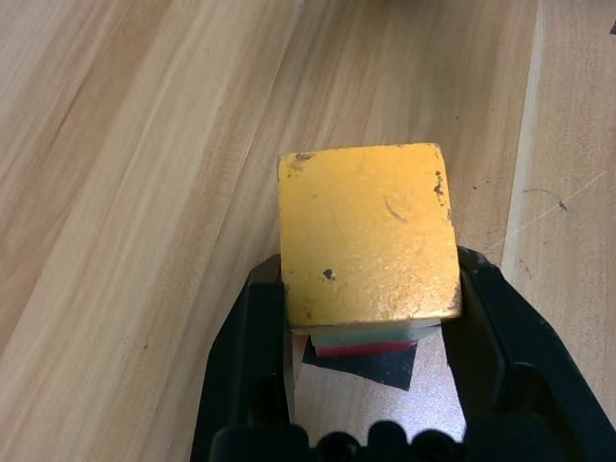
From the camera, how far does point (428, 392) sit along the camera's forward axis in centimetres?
20.1

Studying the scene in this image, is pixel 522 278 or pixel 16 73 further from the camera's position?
pixel 16 73

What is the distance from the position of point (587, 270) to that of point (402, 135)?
4.41 inches

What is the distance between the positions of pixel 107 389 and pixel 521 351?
18.5 centimetres

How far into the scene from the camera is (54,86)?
260 millimetres

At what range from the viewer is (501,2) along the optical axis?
10.63 inches

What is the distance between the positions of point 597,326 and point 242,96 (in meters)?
0.213

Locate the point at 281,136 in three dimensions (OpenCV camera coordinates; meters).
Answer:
(-0.014, -0.051, 0.248)

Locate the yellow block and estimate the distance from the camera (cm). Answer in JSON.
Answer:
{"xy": [369, 235], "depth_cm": 10.7}

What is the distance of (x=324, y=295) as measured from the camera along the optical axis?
105 mm

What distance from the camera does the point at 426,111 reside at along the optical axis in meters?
0.248

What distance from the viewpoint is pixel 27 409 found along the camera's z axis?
0.658 feet

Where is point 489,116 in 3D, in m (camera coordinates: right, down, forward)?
(0.097, -0.061, 0.245)

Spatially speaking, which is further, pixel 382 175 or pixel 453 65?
pixel 453 65

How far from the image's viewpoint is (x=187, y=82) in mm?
259

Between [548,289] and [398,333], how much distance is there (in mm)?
121

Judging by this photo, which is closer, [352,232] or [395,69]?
[352,232]

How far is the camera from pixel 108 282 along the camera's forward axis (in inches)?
8.72
